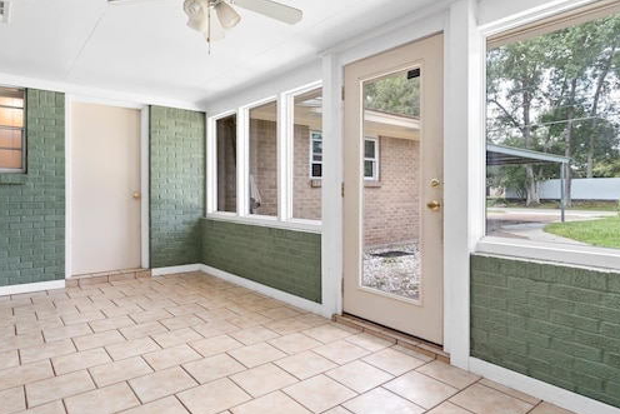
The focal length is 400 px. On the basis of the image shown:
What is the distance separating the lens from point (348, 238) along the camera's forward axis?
11.4ft

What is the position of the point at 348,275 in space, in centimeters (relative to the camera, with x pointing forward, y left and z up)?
(350, -33, -60)

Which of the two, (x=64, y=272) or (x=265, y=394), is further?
(x=64, y=272)

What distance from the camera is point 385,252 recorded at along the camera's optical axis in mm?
3288

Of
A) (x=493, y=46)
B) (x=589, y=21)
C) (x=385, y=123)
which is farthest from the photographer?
(x=385, y=123)

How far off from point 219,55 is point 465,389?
3.31 meters

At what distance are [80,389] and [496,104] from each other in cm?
307

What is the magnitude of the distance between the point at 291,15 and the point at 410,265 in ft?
6.34

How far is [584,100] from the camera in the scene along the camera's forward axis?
2214 millimetres

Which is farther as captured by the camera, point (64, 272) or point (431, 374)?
point (64, 272)

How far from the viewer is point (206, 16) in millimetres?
2339

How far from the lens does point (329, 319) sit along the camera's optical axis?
11.7ft

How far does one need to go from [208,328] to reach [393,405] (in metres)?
1.77

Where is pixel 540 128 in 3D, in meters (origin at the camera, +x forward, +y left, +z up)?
(2.40, -1.38, 0.47)

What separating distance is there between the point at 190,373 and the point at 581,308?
2.27 metres

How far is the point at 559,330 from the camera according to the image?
2165 millimetres

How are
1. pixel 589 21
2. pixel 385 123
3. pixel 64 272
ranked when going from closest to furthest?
pixel 589 21 < pixel 385 123 < pixel 64 272

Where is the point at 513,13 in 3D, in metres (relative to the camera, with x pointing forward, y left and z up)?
(2.38, -1.21, 1.15)

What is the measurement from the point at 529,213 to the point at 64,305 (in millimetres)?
4178

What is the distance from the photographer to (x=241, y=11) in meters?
2.83

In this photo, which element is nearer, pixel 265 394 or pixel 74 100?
pixel 265 394

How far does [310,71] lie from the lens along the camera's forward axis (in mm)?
3898

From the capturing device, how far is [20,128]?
444 cm
